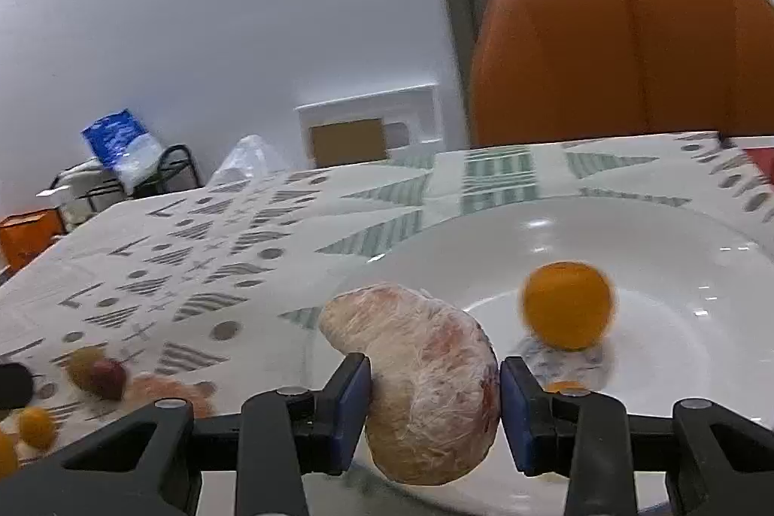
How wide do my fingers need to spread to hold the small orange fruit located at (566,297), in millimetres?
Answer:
41 mm
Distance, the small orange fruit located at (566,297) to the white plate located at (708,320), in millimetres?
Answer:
67 mm
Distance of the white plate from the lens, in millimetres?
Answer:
229 mm
